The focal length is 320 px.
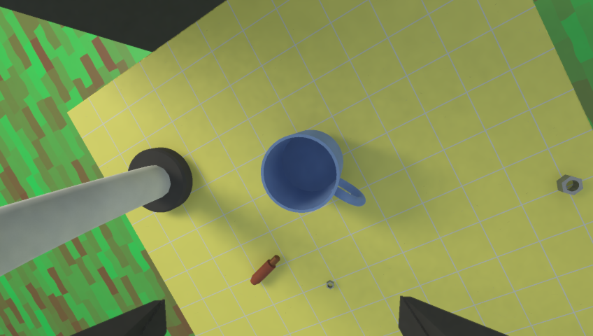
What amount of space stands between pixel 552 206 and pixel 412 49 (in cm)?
24.2

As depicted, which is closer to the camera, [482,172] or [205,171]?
[482,172]

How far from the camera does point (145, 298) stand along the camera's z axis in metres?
1.514

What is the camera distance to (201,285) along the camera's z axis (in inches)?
18.56

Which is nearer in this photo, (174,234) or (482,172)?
(482,172)

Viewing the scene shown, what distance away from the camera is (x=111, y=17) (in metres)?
0.601

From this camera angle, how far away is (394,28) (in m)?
0.365

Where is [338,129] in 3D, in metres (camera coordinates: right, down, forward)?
(0.052, -0.048, 0.396)

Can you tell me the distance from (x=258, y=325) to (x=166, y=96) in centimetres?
35.1

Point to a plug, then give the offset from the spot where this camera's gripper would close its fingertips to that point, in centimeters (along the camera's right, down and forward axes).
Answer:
(264, 270), offset (-3.9, 8.4, 31.0)

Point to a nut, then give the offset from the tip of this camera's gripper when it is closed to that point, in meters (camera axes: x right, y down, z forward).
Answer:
(330, 286), offset (0.051, 0.106, 0.310)

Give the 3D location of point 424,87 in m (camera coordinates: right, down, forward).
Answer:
(0.149, -0.093, 0.370)

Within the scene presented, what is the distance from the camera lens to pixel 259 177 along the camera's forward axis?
16.78 inches

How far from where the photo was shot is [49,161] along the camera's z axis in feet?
4.876

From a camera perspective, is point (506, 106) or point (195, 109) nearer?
point (506, 106)

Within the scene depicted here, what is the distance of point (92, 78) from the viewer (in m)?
1.372

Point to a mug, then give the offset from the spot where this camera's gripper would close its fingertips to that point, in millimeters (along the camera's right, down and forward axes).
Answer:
[306, 173], offset (18, -49, 288)

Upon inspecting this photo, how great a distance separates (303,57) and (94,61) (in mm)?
1340

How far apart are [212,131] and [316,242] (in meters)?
0.204

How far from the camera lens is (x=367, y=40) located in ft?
1.223
